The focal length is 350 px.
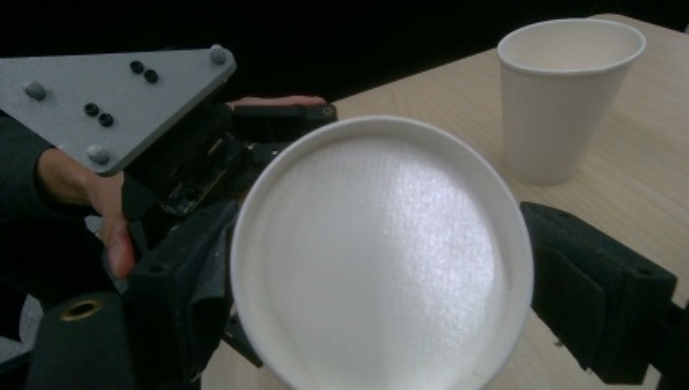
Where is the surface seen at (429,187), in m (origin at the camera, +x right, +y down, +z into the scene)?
(0.020, -0.002, 0.084)

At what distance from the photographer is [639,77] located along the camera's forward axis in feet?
1.233

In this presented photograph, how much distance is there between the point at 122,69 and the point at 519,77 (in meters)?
0.235

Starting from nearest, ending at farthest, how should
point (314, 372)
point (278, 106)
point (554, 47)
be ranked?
1. point (314, 372)
2. point (278, 106)
3. point (554, 47)

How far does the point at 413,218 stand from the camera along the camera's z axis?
8.1cm

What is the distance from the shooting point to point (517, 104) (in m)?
0.259

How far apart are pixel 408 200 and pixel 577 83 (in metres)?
0.210

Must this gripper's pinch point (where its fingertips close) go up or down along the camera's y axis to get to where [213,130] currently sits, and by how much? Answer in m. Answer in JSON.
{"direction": "up", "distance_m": 0.032}

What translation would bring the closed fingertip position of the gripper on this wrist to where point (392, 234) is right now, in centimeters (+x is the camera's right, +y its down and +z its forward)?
(0.2, 0.2, -3.3)

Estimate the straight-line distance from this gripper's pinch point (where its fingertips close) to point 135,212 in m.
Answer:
0.108

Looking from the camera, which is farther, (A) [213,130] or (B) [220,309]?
(A) [213,130]

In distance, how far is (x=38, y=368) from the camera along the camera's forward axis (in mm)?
48

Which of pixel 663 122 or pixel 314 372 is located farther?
pixel 663 122

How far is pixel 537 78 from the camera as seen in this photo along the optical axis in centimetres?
23.3

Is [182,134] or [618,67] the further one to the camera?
[618,67]

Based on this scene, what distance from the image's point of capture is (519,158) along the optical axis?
0.960 ft

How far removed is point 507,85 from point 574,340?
0.740 ft

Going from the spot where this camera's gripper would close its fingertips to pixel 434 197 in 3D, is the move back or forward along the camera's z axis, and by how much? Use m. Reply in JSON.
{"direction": "back", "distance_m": 0.029}

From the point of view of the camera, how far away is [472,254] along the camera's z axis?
3.11 inches

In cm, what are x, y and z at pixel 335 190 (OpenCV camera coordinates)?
(-0.2, -0.1, 8.1)

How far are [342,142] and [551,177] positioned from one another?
0.270m

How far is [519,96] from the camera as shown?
25.4cm

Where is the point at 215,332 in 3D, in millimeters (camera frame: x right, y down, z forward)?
(-26, 28, 72)

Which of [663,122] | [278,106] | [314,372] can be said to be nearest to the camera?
[314,372]

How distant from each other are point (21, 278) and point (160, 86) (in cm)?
38.8

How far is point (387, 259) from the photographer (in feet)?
0.255
